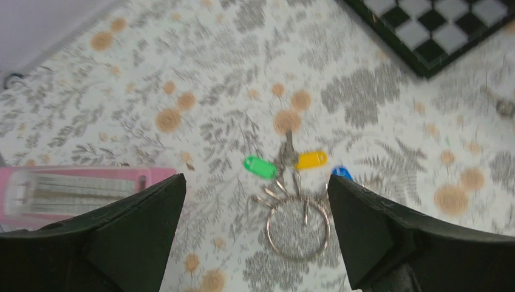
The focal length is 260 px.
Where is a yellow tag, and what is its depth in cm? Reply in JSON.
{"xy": [311, 159], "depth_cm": 36.4}
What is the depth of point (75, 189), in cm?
22.9
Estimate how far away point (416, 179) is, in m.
0.35
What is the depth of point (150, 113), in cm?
40.9
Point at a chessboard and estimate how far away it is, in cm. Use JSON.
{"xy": [430, 30], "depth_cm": 37.3}
